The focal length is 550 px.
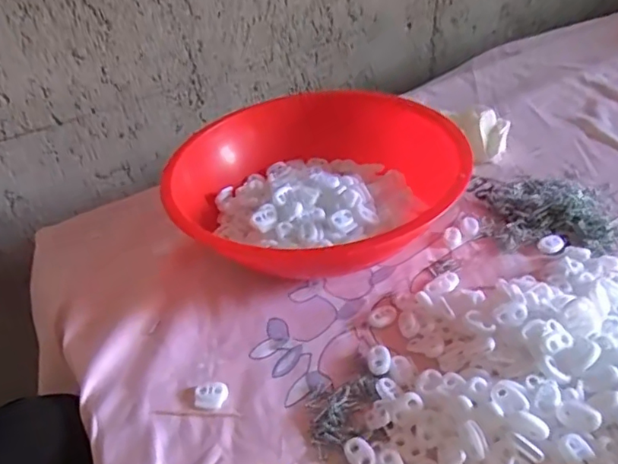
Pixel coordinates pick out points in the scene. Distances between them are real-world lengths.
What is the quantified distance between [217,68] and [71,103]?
0.661ft

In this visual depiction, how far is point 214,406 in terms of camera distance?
0.367 metres

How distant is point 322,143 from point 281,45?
0.325 metres

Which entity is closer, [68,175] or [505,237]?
[505,237]

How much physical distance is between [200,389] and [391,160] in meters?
0.280

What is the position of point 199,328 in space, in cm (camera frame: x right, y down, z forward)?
(-8.3, 7.3, 41.9)

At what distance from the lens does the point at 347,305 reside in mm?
427

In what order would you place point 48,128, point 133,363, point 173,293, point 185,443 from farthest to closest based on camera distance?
point 48,128, point 173,293, point 133,363, point 185,443

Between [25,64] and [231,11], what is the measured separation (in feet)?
0.882

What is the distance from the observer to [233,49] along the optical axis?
77.1 cm

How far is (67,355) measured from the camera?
0.431m

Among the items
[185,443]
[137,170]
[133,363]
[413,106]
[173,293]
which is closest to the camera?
[185,443]

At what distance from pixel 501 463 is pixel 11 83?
648 millimetres

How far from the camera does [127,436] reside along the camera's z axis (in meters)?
0.355

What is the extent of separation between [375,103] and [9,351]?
639 millimetres

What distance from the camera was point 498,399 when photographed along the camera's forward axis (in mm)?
321

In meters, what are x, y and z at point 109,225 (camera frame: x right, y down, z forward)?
(-0.194, -0.006, 0.535)

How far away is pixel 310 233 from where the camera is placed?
1.330ft

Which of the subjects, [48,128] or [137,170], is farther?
[137,170]

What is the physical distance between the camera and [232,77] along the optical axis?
2.599 feet

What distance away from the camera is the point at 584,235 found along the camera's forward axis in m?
0.458

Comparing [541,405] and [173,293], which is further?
[173,293]

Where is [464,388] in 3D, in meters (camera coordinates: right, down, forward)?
(0.093, 0.094, 0.332)
